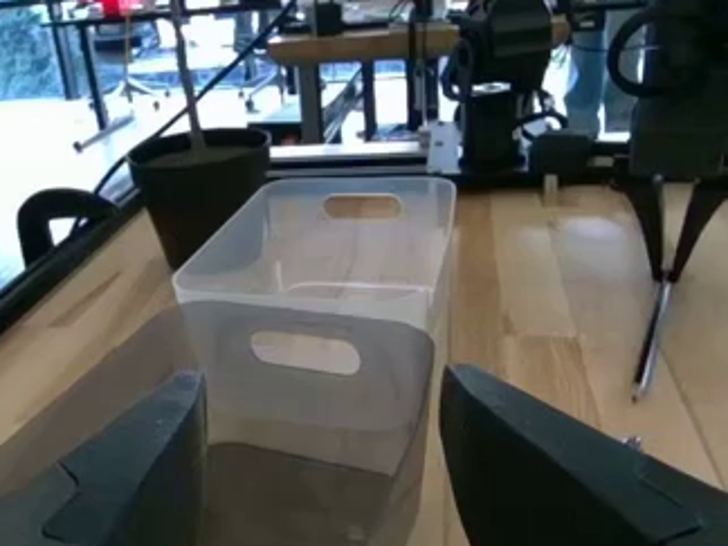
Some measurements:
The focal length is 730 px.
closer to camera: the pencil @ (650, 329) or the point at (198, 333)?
the point at (198, 333)
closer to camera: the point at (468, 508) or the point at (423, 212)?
the point at (468, 508)
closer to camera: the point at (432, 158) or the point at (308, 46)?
the point at (432, 158)
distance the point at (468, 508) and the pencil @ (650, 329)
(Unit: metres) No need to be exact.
roughly 0.42 metres
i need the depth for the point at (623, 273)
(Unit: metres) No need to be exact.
roughly 0.57 metres
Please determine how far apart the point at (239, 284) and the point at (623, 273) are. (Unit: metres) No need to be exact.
roughly 0.28 metres
